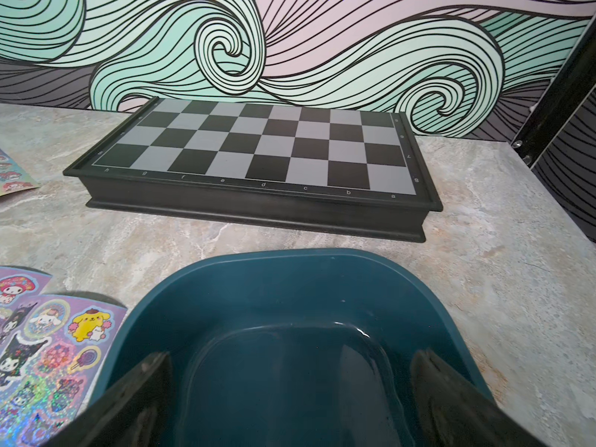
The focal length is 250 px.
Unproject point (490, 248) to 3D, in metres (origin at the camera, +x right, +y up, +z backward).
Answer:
(0.177, -0.021, -0.242)

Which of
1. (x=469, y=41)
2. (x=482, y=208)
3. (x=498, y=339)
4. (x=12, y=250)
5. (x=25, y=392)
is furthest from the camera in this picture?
(x=469, y=41)

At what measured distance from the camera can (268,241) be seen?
23.2 cm

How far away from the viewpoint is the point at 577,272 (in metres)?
0.23

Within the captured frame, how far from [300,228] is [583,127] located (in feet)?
1.17

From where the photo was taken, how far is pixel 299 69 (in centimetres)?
39.9

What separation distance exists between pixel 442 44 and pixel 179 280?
0.44 m

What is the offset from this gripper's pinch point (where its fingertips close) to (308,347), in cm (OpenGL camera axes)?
(1.1, -2.7, -7.2)

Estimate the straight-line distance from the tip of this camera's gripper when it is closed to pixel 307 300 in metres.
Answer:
0.08

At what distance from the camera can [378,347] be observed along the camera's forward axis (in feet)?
0.57

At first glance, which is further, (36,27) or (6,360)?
(36,27)

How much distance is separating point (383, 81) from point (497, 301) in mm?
333

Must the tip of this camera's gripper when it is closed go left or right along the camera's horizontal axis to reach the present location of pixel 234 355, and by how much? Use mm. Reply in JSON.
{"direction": "left", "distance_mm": 38}

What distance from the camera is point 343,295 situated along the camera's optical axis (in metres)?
0.17

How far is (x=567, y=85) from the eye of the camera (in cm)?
35.5

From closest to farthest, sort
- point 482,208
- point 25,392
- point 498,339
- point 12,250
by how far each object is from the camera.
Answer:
point 25,392
point 498,339
point 12,250
point 482,208

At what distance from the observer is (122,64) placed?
1.334 ft

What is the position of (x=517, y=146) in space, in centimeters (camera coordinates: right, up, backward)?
(34.7, 11.4, -41.5)

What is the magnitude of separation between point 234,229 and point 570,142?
40.8cm

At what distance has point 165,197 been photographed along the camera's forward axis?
0.25 m

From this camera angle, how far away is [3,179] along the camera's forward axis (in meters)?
0.27

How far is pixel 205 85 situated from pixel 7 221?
0.32m

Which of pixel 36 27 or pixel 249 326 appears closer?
pixel 249 326

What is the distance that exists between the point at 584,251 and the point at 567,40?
11.17 inches

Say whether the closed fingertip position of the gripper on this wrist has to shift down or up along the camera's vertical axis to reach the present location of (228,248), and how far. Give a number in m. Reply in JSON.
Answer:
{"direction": "up", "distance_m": 0.029}

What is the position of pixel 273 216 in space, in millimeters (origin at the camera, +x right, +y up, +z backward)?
(-24, 6, -252)

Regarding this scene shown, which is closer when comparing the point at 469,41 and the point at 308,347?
the point at 308,347
